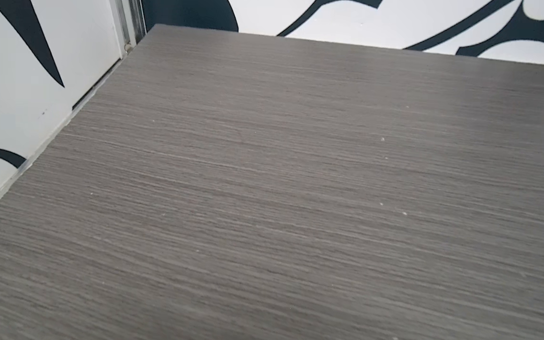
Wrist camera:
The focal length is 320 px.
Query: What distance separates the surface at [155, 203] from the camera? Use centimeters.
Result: 22.2 cm
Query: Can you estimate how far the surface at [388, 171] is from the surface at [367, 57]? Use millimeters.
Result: 176 mm
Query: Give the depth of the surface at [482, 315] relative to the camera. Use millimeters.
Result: 195 mm
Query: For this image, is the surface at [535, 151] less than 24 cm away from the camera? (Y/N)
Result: N
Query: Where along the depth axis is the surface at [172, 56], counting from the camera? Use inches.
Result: 14.6 in
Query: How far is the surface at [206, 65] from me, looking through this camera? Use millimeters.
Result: 364 mm
